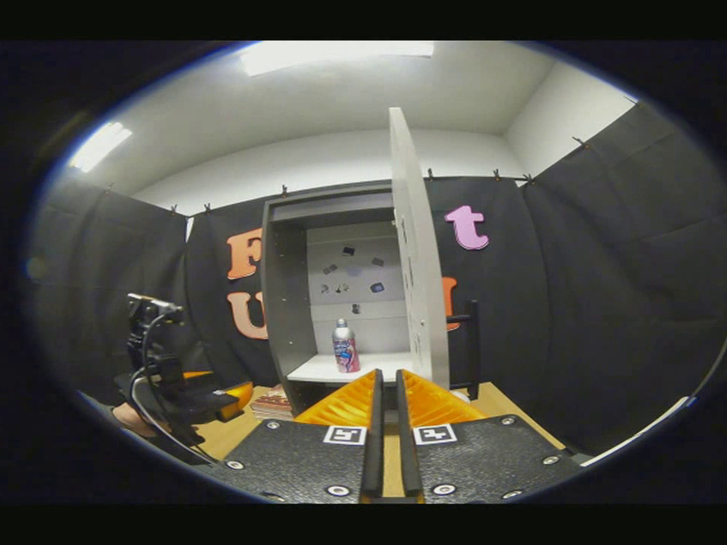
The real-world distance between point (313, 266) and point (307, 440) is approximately 82.9 centimetres.
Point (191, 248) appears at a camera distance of 101.2 centimetres.
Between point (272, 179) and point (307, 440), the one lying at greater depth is point (272, 179).
